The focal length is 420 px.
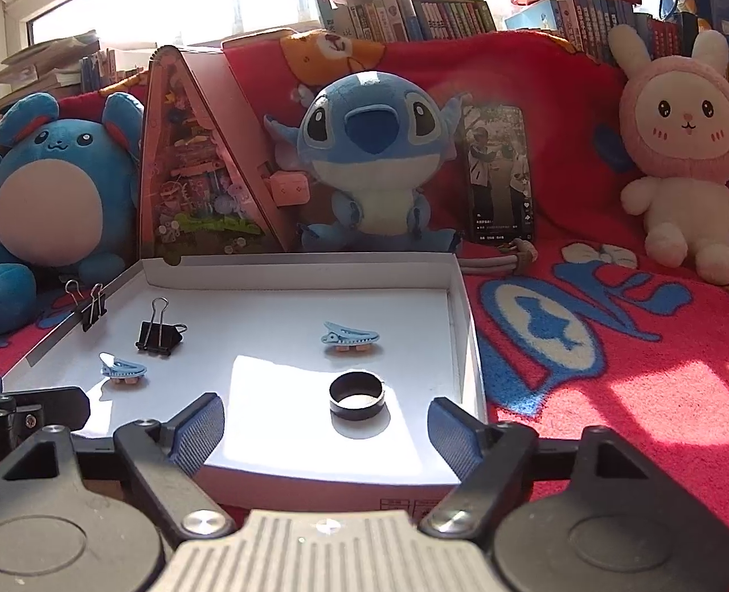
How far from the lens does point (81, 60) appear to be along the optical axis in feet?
1.384

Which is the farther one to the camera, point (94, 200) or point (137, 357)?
point (94, 200)

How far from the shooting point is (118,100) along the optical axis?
1.233ft

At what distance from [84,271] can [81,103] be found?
0.210 metres

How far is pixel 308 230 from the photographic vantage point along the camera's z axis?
0.399m

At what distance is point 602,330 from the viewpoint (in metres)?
0.284

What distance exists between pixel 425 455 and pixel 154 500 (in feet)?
0.555

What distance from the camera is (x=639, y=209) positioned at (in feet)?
1.330

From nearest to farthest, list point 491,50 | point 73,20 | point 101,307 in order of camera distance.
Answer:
point 101,307, point 491,50, point 73,20

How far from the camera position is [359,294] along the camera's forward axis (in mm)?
352

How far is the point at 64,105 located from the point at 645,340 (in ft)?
2.109

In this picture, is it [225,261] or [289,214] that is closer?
[225,261]

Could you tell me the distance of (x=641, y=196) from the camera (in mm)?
398

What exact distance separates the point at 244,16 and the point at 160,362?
0.638 meters

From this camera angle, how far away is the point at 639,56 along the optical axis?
378 mm

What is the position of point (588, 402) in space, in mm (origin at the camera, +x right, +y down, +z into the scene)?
(135, 63, 225)

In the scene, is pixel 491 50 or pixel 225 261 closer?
pixel 225 261

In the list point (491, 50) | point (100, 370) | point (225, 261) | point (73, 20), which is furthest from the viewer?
point (73, 20)

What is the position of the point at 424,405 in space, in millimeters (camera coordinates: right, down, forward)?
(35, 63, 239)

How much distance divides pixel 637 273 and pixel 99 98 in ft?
2.047

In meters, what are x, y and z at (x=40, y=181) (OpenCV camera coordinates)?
(-0.343, -0.125, 0.345)

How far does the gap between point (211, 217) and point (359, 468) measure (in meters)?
0.315

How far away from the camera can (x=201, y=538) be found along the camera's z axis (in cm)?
5.1
